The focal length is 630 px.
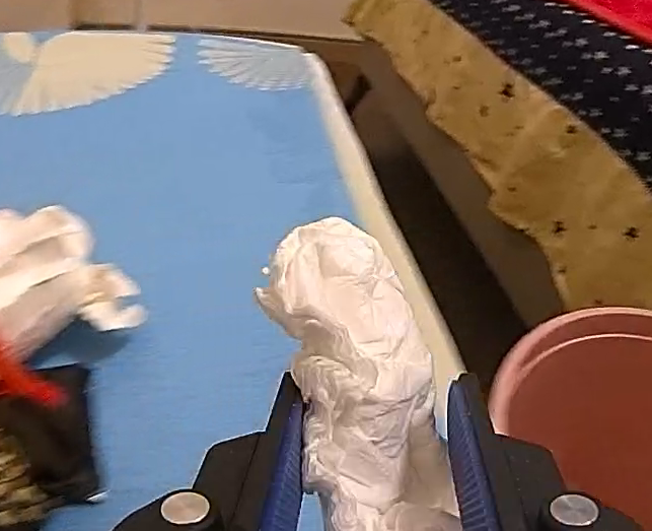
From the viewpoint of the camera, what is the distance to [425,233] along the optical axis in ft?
3.60

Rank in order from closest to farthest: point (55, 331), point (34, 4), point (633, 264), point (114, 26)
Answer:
point (55, 331) → point (633, 264) → point (34, 4) → point (114, 26)

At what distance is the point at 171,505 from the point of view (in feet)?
0.27

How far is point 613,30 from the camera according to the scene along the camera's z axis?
51.0cm

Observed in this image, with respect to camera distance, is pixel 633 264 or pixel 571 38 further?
pixel 571 38

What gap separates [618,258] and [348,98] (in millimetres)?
1008

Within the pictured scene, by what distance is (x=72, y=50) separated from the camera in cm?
52.9

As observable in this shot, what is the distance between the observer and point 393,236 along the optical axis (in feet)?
1.13

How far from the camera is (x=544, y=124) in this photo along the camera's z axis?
586 millimetres

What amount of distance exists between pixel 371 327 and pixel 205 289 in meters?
0.19

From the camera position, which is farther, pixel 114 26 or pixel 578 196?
pixel 114 26

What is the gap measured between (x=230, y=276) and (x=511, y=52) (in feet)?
1.67

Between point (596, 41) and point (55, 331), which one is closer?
point (55, 331)

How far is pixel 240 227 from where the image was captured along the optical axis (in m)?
0.34

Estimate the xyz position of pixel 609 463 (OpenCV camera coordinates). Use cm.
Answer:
(19.2, 13.8, 38.3)

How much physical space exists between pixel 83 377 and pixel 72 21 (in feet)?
4.95

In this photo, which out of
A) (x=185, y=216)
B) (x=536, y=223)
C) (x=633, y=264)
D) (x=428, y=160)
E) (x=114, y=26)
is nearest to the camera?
(x=185, y=216)

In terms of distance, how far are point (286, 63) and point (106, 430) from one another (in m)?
0.39

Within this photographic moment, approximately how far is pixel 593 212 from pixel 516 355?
28.1 centimetres

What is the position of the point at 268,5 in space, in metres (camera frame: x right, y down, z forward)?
(-0.164, -0.688, 1.566)

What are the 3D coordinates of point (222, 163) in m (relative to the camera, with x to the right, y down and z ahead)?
(-0.068, -0.065, 0.400)

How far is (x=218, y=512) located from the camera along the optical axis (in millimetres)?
80

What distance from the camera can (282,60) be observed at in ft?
1.76
